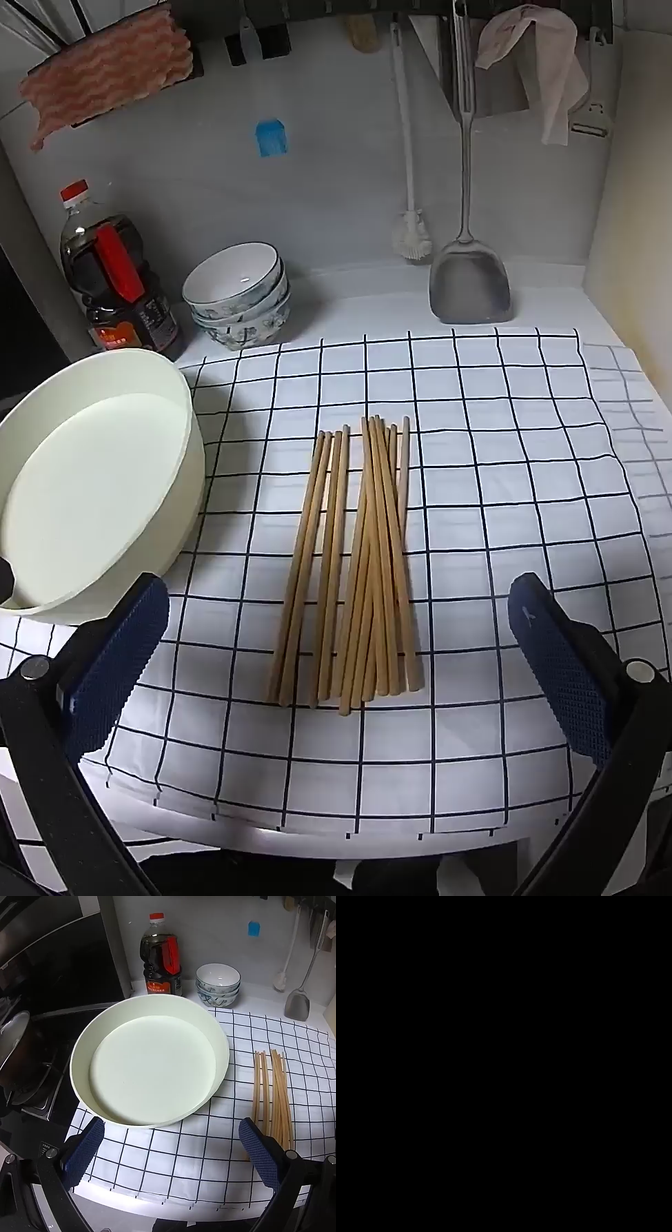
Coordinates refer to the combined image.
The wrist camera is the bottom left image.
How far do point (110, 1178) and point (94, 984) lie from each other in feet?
1.596

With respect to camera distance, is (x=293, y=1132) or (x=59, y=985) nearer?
(x=293, y=1132)

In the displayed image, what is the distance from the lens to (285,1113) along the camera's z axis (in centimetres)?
26.7

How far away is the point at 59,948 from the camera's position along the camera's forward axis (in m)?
0.309

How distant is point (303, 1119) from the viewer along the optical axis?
0.257 m

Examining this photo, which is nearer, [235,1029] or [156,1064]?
[156,1064]

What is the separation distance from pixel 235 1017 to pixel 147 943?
0.927ft

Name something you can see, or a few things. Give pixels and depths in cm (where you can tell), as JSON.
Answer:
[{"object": "pot", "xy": [12, 1052]}, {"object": "cloth", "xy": [171, 1162], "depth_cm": 24.9}, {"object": "tub", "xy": [223, 1052], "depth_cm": 28.2}, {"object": "chopsticks", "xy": [276, 1096], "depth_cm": 29.1}]

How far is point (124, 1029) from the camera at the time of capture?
386 millimetres

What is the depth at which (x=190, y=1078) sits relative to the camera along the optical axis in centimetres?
30.7

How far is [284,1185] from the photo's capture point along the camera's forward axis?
0.142 feet

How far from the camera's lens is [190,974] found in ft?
1.502

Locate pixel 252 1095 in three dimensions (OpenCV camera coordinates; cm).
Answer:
(16.8, 6.1, 30.2)

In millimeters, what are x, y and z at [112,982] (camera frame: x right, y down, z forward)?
(-158, -231, 422)

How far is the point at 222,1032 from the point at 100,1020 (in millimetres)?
257

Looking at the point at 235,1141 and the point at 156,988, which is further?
the point at 156,988

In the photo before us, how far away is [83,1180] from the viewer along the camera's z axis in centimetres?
22.8

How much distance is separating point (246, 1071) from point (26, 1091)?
0.512m
